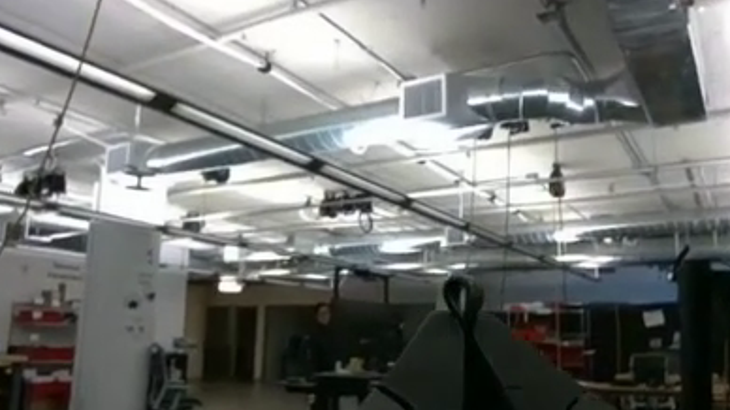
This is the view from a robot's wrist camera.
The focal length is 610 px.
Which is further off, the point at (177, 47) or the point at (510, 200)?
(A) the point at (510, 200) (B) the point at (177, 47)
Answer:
(A) the point at (510, 200)
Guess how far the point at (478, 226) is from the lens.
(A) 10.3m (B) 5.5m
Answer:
(B) 5.5m
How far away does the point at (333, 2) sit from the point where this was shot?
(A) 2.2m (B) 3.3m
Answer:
(B) 3.3m
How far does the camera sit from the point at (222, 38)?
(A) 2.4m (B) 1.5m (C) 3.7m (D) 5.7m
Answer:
(C) 3.7m
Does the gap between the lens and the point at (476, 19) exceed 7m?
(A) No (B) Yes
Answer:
(A) No
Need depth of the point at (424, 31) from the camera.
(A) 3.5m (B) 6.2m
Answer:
(A) 3.5m
